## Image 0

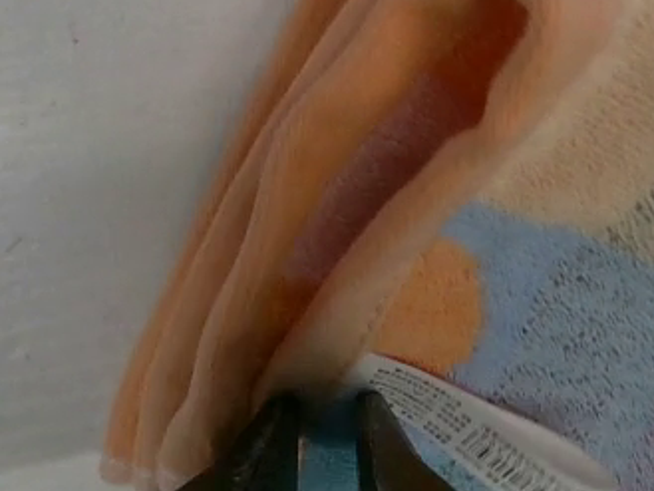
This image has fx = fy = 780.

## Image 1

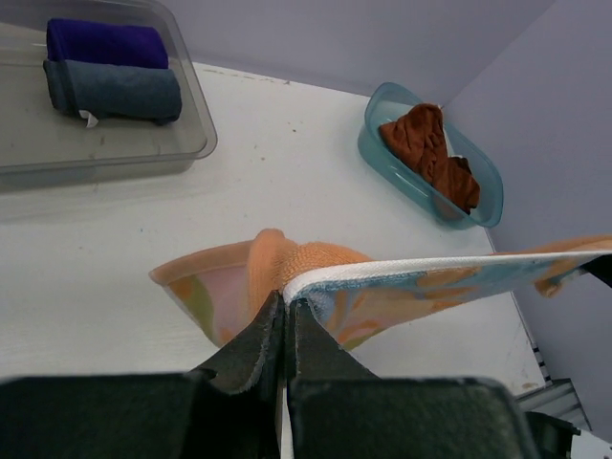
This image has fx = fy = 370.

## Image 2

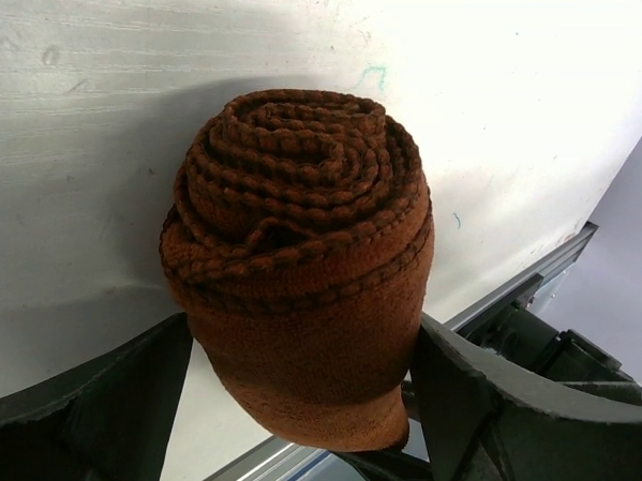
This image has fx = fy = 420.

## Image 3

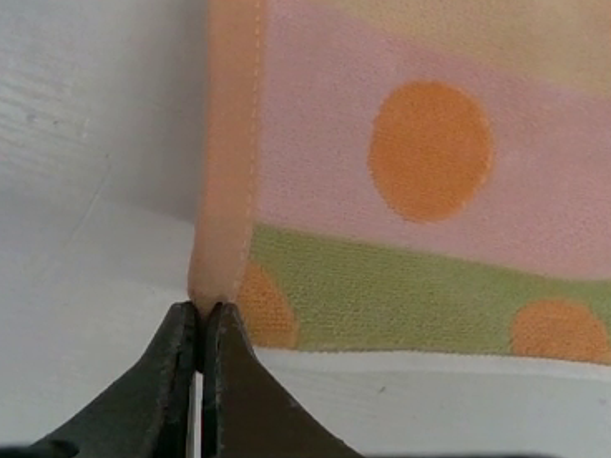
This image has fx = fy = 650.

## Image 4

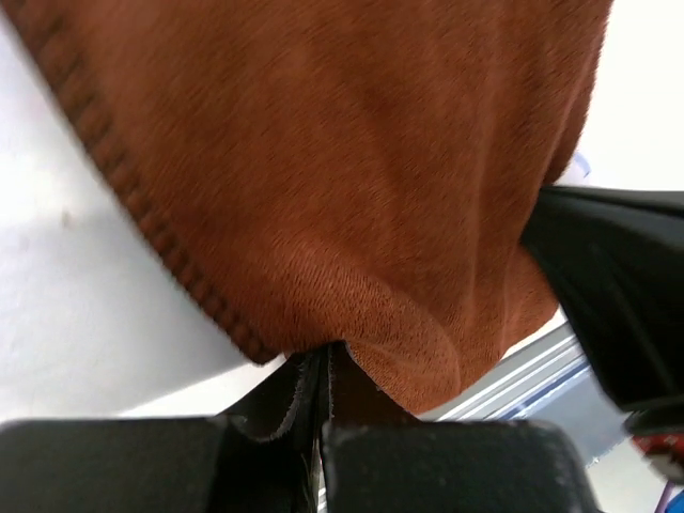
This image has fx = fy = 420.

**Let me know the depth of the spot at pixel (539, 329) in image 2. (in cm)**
46.6 centimeters.

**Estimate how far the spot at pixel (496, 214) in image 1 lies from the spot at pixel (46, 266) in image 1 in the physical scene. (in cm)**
79.3 centimeters.

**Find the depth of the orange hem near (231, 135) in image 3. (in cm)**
19.2 centimeters.

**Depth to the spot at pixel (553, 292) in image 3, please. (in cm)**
24.3 centimeters.

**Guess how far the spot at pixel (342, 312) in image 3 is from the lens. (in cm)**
22.1 centimeters.

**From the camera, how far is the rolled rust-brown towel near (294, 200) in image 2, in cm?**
8.8 centimeters.

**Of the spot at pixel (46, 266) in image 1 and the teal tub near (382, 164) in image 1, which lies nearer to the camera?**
The spot at pixel (46, 266) in image 1.

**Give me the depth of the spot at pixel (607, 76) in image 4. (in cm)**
15.1 centimeters.

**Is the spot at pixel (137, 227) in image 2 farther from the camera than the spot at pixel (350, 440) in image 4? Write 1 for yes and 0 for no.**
1

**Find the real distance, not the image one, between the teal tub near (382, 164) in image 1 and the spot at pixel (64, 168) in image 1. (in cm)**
53.0 centimeters.

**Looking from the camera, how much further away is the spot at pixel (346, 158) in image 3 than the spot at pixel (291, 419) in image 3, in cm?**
11.7 centimeters.

